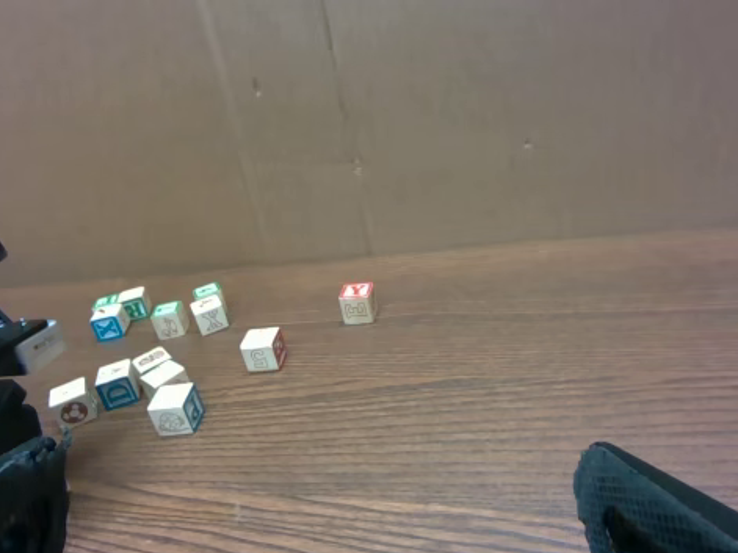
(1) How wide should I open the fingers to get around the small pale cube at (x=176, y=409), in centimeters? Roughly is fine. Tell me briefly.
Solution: Around 4 cm, I'd say.
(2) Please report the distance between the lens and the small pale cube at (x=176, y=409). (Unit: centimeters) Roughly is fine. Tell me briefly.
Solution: About 39 cm.
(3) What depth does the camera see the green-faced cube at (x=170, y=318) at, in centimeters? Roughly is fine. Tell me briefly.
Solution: Roughly 55 cm.
